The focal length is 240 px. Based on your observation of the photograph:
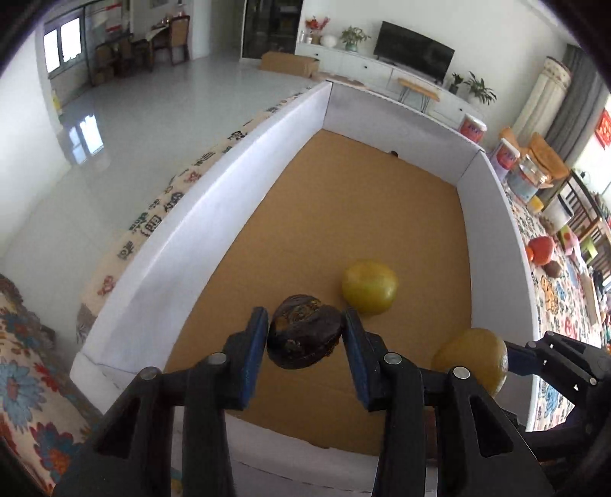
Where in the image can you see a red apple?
(540, 249)

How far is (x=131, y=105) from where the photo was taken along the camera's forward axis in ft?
5.249

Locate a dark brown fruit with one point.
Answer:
(304, 337)

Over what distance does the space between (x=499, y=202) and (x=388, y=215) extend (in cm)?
16.5

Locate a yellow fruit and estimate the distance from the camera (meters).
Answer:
(369, 287), 0.189 meters

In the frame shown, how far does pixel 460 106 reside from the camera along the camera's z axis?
185.5 centimetres

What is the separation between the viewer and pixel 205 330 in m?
0.184

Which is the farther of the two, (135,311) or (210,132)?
(210,132)

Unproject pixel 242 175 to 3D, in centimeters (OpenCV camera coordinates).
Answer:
(-5.5, -7.1, 20.2)

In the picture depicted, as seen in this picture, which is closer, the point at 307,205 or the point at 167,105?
the point at 307,205

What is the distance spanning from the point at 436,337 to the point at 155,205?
0.365 m

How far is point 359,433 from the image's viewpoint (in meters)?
0.151

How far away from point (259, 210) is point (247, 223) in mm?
22

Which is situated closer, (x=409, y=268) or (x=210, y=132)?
(x=409, y=268)

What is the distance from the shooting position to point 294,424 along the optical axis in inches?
5.94

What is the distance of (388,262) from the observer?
25.4cm

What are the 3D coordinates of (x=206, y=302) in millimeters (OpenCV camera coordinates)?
(-86, 45, 197)

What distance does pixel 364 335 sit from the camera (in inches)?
3.76

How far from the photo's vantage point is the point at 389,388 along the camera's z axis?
0.067 metres

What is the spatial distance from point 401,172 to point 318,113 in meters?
0.171
